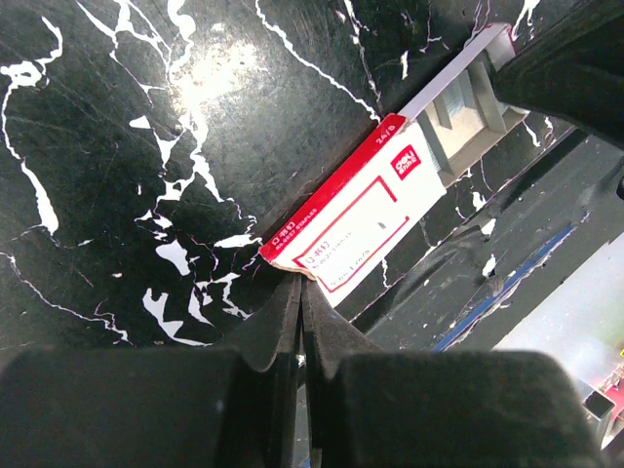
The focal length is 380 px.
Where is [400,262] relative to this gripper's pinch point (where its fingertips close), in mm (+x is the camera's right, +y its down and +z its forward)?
(46, -6, 29)

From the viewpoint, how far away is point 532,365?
34 millimetres

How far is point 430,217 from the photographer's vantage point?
17.4 cm

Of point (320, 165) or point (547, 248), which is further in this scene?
point (547, 248)

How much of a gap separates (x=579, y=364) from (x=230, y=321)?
1.518ft

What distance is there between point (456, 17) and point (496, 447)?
14.3 centimetres

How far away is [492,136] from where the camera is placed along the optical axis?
154 millimetres

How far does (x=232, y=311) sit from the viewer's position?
0.143 m

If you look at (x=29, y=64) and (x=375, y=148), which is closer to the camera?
(x=29, y=64)

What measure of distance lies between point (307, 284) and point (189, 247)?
1.59 inches

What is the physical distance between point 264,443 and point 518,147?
183mm

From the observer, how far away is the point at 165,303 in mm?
127

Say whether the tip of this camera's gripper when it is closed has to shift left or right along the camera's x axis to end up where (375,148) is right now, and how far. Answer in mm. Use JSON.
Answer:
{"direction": "right", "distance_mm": 26}

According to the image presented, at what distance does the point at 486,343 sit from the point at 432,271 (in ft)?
0.351

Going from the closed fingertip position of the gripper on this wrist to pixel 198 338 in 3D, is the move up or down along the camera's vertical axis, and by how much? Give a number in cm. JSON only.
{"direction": "down", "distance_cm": 2.0}

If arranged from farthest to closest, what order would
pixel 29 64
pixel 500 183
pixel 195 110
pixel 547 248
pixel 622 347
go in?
pixel 622 347, pixel 547 248, pixel 500 183, pixel 195 110, pixel 29 64

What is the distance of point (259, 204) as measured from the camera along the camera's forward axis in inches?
5.03

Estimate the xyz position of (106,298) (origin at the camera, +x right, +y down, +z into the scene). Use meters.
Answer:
(-0.061, 0.019, 0.117)

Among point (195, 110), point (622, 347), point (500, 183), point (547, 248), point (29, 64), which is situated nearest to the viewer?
point (29, 64)

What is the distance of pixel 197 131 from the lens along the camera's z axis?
0.350 feet

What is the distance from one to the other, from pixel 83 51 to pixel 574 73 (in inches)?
5.34

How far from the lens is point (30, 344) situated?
0.112 metres

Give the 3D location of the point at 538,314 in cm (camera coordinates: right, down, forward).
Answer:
(18.2, 6.0, 29.5)

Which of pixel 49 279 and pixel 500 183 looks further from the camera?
pixel 500 183

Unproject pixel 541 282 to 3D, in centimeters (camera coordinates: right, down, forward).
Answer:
(16.8, 3.2, 26.9)

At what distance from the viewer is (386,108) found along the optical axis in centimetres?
13.5

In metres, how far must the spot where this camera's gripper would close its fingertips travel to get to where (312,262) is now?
0.017
